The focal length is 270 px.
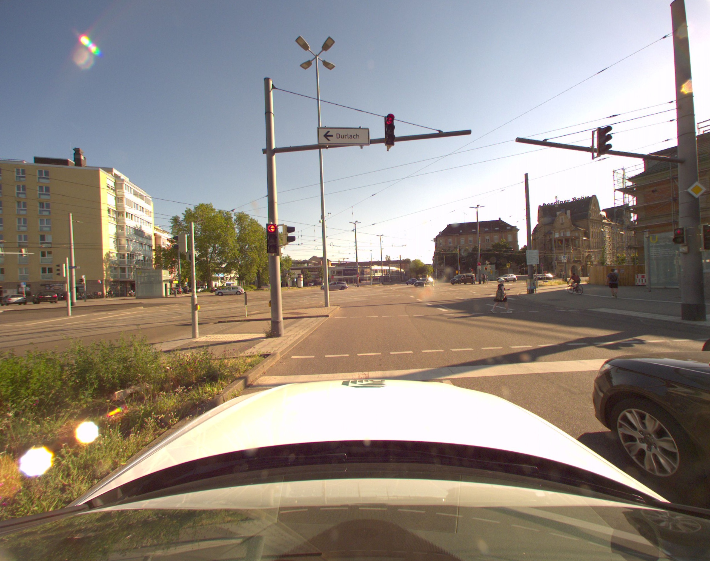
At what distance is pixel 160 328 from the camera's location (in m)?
10.2

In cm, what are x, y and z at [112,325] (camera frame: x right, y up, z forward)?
(-1074, -200, 1152)

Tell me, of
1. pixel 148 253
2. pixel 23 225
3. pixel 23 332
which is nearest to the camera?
pixel 23 332

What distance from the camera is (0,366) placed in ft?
10.5

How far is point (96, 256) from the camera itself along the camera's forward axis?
4669 centimetres

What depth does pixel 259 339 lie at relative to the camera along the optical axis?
24.3ft

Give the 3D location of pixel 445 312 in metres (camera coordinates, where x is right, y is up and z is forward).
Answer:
(4.13, -1.58, 12.84)

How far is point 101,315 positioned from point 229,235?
143ft

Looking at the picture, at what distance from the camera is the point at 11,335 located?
10005 mm

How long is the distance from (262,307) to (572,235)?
306 ft

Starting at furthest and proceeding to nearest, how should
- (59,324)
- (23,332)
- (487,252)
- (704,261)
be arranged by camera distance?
1. (487,252)
2. (704,261)
3. (59,324)
4. (23,332)

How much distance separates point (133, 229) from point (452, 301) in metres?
65.6

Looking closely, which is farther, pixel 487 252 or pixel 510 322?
pixel 487 252

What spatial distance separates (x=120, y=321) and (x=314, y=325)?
34.5 feet

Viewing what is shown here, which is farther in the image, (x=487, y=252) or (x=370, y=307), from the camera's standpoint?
(x=487, y=252)

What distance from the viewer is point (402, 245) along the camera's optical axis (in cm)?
3258

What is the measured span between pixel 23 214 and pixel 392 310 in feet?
218

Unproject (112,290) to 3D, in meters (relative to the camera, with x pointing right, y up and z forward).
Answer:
(-46.40, -2.20, 49.82)

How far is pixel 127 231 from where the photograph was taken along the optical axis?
52.8 meters

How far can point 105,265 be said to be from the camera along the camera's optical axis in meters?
47.9

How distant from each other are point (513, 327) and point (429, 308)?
5.99 metres

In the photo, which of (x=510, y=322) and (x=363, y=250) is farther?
(x=363, y=250)

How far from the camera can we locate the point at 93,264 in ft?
153
